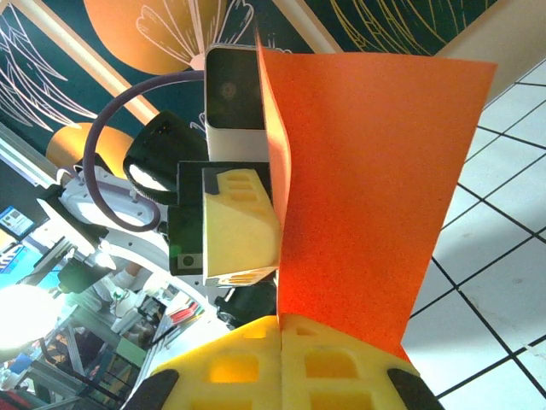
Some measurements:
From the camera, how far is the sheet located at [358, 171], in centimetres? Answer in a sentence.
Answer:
The sheet located at [358, 171] sits 10.0 centimetres from the camera.
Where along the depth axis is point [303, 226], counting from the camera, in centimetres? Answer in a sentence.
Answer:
Point [303, 226] is at a depth of 10.7 centimetres.
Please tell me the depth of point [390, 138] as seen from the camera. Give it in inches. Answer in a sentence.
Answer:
The range from the camera to point [390, 138] is 3.8 inches.
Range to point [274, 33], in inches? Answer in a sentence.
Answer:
In this image, the depth of point [274, 33] is roughly 24.9 inches.
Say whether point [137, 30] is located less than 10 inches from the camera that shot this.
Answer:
No
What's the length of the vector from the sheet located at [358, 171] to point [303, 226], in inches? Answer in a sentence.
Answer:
The distance of the sheet located at [358, 171] from point [303, 226] is about 1.0 inches.
